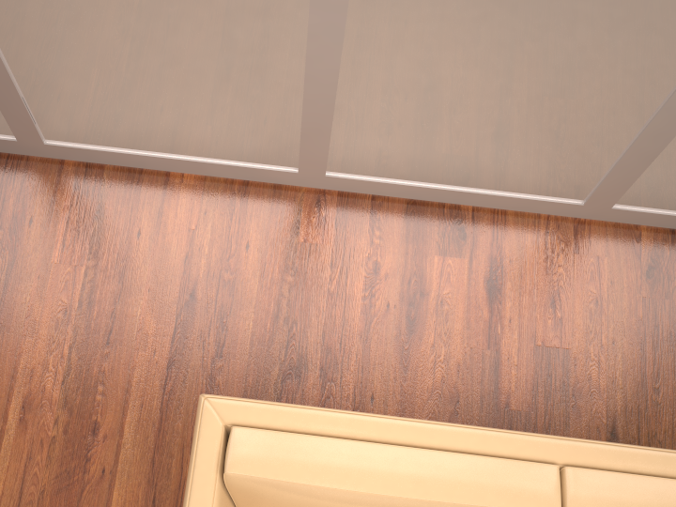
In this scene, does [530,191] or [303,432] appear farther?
[530,191]

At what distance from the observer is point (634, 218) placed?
10.2ft

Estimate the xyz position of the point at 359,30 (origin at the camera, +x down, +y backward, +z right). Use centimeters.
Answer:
(-59, -228, 5)

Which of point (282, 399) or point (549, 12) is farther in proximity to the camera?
point (282, 399)

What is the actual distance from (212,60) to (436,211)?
107 centimetres

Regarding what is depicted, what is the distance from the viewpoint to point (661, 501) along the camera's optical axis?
1.95 meters

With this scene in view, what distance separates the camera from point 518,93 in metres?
2.48

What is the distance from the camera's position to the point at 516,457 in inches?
78.6

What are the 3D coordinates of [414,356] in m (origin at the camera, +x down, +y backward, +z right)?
(0.36, -2.90, 0.27)

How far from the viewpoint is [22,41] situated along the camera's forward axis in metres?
2.45

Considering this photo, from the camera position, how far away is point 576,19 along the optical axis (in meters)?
2.18

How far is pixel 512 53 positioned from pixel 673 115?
1.79 ft

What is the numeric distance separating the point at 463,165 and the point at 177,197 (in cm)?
103

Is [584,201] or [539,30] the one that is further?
[584,201]

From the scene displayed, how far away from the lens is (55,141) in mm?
2967

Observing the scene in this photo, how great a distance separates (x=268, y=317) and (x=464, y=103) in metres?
0.98

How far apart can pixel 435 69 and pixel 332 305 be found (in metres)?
0.93

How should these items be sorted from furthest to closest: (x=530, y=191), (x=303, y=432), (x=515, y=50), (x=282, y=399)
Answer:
(x=530, y=191), (x=282, y=399), (x=515, y=50), (x=303, y=432)

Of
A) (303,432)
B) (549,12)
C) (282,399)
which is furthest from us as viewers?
(282,399)

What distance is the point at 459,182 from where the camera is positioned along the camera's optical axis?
118 inches

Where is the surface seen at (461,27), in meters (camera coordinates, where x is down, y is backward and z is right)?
(-0.58, -2.24, 0.32)

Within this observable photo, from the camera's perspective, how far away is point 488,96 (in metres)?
2.51

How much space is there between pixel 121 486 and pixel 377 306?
109 cm
